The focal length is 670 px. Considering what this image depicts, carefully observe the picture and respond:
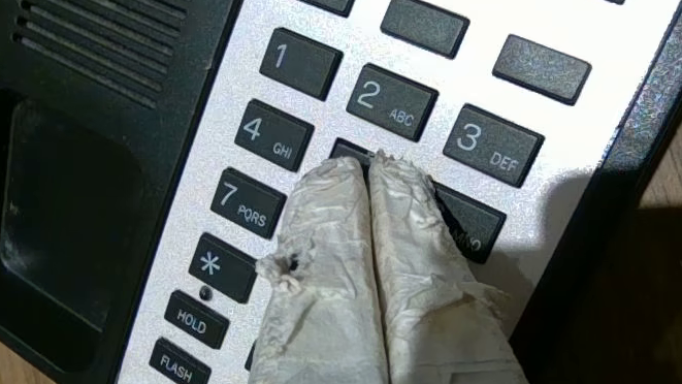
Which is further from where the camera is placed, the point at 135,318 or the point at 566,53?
the point at 135,318

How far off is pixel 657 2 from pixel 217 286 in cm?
9.7

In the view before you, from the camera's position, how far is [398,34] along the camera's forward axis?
123 millimetres

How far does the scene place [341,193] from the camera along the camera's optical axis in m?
0.108

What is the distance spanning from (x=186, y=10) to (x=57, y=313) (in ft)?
0.281

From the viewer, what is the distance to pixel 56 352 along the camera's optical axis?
6.36 inches

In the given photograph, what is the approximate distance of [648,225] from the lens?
14.6 centimetres

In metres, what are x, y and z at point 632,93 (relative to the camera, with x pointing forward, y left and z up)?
(0.109, -0.046, 0.016)

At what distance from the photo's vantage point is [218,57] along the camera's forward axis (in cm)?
13.8

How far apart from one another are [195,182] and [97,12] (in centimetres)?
4.6

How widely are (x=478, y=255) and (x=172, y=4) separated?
0.082 metres

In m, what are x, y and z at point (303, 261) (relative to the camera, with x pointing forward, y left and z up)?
(0.095, 0.005, -0.010)

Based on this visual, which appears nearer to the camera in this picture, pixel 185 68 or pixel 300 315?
pixel 300 315

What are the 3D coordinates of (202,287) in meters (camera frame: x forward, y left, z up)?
(0.143, 0.030, -0.021)

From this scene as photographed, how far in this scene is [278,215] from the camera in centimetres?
13.5

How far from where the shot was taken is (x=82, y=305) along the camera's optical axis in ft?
0.547

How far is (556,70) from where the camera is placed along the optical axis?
112 millimetres

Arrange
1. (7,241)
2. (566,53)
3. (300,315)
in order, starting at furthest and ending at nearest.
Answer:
(7,241) → (566,53) → (300,315)

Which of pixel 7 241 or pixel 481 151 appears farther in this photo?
pixel 7 241

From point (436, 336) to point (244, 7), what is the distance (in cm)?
8.2

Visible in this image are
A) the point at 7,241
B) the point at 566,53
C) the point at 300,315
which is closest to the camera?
the point at 300,315

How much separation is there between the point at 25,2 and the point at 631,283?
0.154 m

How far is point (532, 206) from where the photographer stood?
0.378 feet
